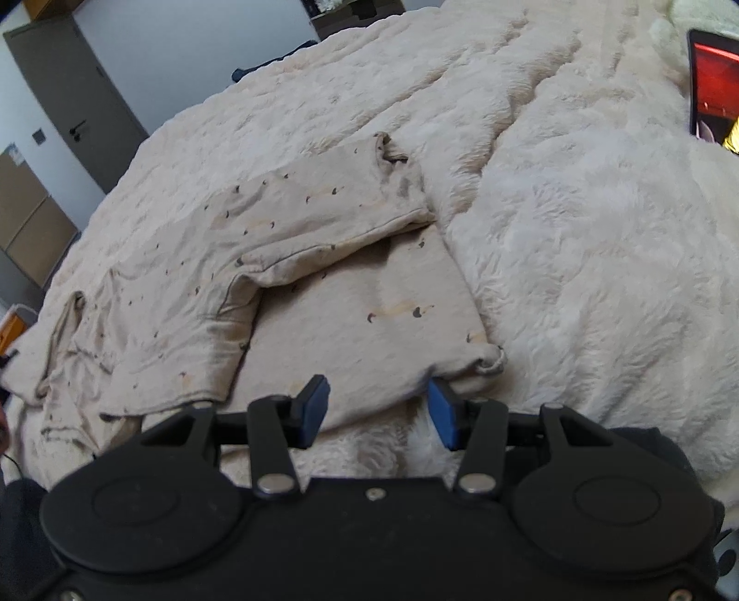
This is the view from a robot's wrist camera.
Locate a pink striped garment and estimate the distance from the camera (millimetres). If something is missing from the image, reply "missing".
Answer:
missing
How far is the beige patterned garment at [296, 287] from where the picture was taken, in millimetres? A rough figure will do. Just the number. If something is missing from the image, reply "missing".
Answer:
245
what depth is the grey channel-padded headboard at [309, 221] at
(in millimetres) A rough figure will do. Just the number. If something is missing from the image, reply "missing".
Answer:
missing
